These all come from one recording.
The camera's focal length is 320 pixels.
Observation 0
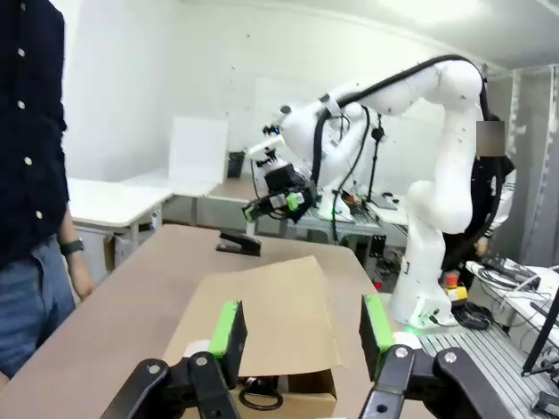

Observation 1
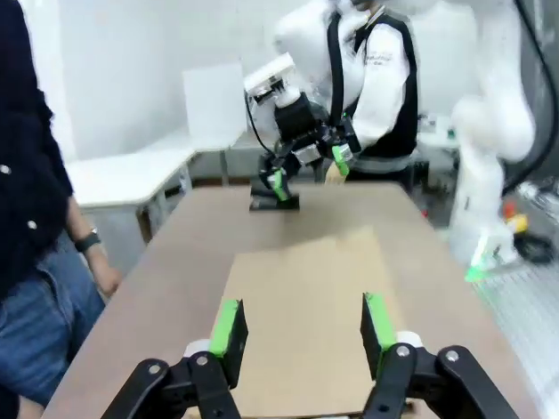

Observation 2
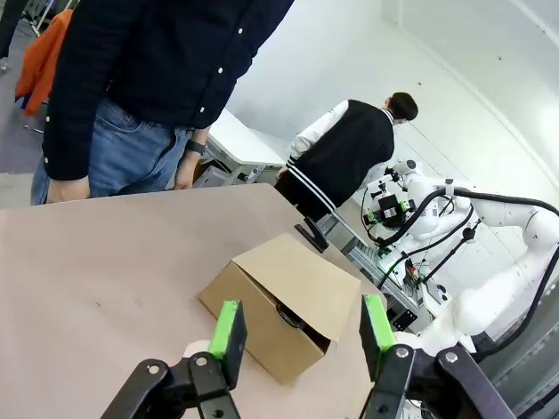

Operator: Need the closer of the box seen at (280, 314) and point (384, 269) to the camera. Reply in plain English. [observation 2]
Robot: The nearer to the camera, of the box seen at (280, 314) and point (384, 269), is the box seen at (280, 314).
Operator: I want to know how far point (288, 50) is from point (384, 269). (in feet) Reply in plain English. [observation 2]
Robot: Point (288, 50) and point (384, 269) sit about 5.6 feet from each other.
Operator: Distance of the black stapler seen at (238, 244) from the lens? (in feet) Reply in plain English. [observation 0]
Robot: Along the camera's viewing axis, the black stapler seen at (238, 244) is 2.7 feet out.
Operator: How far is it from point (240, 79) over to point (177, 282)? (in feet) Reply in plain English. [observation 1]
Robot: A string stretched from point (240, 79) to point (177, 282) would measure 5.5 feet.
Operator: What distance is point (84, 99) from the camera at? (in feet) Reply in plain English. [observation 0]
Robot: Relative to the camera, point (84, 99) sits at a depth of 5.3 feet.
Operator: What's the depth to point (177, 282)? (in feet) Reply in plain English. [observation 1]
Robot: Point (177, 282) lies at roughly 1.7 feet from the camera.
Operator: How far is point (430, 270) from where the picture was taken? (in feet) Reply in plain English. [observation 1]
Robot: The camera sees point (430, 270) at a depth of 1.6 feet.
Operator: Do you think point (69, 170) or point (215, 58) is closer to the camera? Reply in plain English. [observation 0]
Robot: Depth-wise, of point (69, 170) and point (215, 58), the nearer is point (69, 170).
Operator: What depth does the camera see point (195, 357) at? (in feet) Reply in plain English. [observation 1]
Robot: The z-distance from the camera to point (195, 357) is 0.3 feet.
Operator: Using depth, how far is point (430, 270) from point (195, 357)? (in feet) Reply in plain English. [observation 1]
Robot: From point (430, 270) to point (195, 357) it is 1.6 feet.
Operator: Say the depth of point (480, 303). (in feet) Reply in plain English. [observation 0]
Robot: The picture puts point (480, 303) at a depth of 3.0 feet.
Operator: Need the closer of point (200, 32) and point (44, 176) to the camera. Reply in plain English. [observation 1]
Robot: Out of point (200, 32) and point (44, 176), closest to the camera is point (44, 176).
